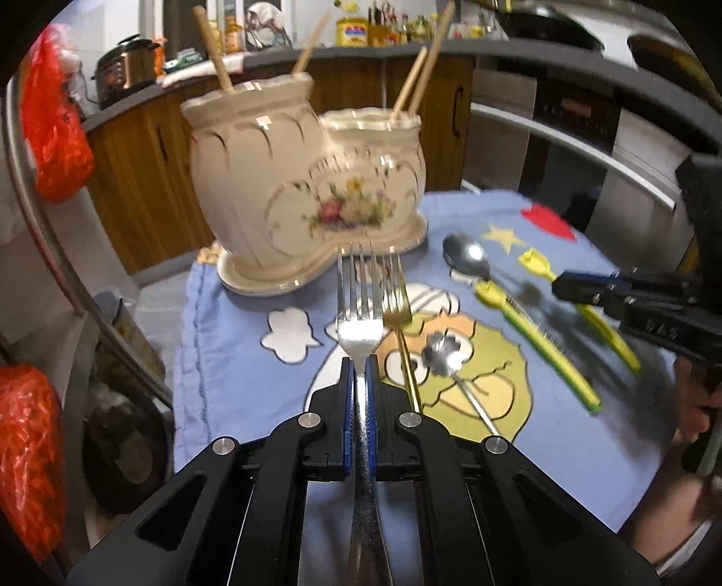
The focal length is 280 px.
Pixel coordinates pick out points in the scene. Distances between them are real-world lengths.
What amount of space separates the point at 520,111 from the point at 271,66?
0.776m

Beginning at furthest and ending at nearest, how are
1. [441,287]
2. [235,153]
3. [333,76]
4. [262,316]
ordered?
[333,76] > [441,287] > [262,316] > [235,153]

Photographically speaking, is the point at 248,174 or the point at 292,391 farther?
the point at 292,391

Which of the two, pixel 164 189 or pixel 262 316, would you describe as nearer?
pixel 262 316

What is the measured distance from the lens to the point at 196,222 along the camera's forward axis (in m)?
0.929

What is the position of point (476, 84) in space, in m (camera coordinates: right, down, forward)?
(0.282, -0.525, 0.488)

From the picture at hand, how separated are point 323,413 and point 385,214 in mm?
149

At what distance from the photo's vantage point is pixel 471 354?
0.561 ft

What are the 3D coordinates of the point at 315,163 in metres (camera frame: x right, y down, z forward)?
(-0.027, -0.080, 0.150)

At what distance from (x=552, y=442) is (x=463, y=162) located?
721 millimetres

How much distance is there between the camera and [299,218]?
0.538ft

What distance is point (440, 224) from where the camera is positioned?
0.913 ft

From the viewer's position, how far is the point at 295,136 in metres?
0.133

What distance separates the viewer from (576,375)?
0.465 feet

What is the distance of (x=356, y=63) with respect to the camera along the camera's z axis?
0.745m

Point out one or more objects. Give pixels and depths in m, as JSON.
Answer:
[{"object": "silver fork", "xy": [360, 307], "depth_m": 0.153}, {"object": "cream double-pot ceramic holder", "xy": [289, 180], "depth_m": 0.143}]

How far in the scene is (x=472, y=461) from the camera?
0.066 metres

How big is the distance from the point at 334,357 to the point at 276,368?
1.47 inches
